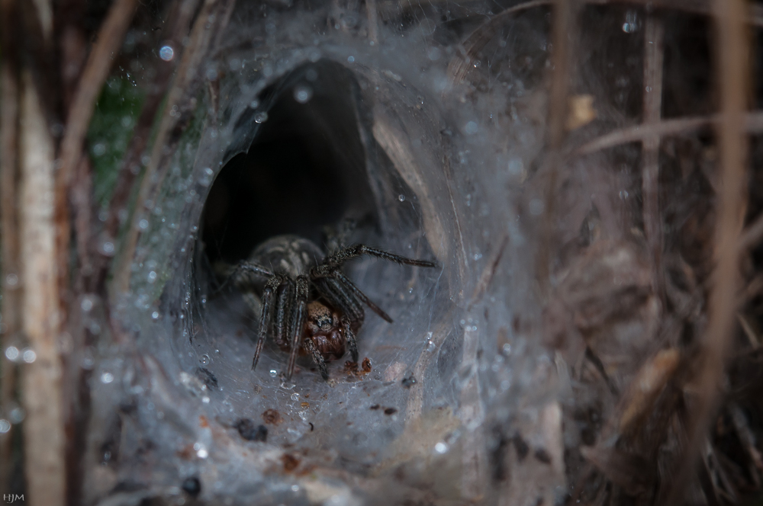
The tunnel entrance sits 59 millimeters from the camera.
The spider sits 45 millimeters from the camera.
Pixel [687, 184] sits 30 millimeters from the camera.
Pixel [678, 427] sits 29 millimeters from the camera.
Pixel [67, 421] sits 26 millimeters from the camera.
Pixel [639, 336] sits 30 millimeters from the camera.
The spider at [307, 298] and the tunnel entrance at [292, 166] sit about 19 millimeters from each other.
